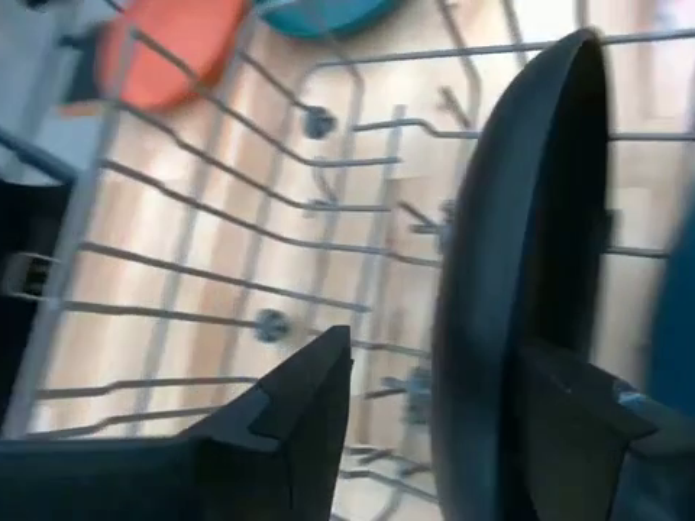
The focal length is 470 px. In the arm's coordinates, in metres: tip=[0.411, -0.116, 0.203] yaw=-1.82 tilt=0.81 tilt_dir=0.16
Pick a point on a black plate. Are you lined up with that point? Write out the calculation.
Black plate: pixel (520, 246)
Spot straight below the gripper: (521, 403)
Error right in the image ≈ 0.025 m
Error up in the image ≈ 0.015 m
Image right, in the arm's axes = (cos(yaw), sin(yaw)) = (cos(-1.82), sin(-1.82)) = (-0.247, -0.969)
Image up, in the arm's axes = (-sin(yaw), cos(yaw)) = (0.969, -0.247)
Move = error right * image right + error up * image up = 0.025 * (-0.247, -0.969) + 0.015 * (0.969, -0.247) = (0.008, -0.028) m
New position = tip + move = (0.411, -0.116) + (0.008, -0.028) = (0.419, -0.144) m
Length of the move = sqrt(0.008^2 + (-0.028)^2) = 0.029 m
Lined up (within 0.02 m)? 0.029 >= 0.02, so no
